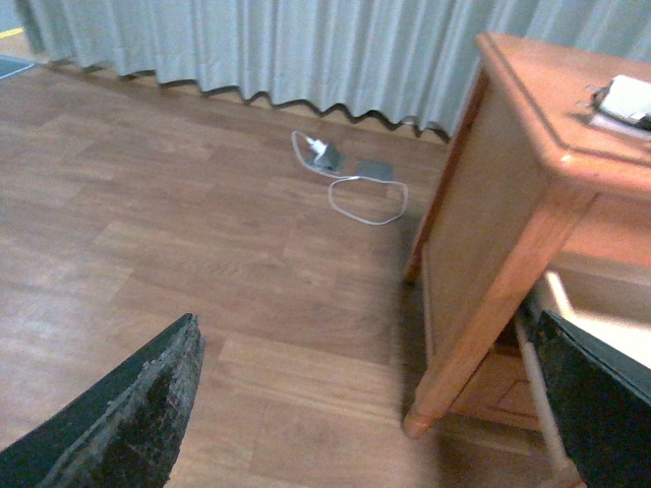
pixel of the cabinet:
(510, 233)
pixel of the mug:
not found
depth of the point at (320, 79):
152.9 cm
